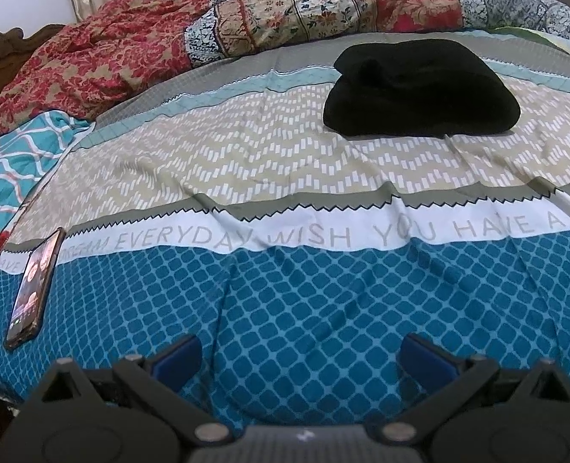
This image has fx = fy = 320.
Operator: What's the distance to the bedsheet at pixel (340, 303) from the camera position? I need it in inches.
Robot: Around 7.0 inches.
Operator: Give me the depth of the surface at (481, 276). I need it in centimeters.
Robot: About 16.3 centimeters.
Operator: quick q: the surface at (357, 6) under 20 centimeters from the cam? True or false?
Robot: False.
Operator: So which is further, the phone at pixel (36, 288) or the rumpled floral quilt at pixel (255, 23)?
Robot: The rumpled floral quilt, it's more distant.
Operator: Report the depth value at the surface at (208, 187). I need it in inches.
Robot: 11.4 inches from the camera.
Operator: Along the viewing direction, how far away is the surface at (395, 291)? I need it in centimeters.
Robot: Around 17.9 centimeters.
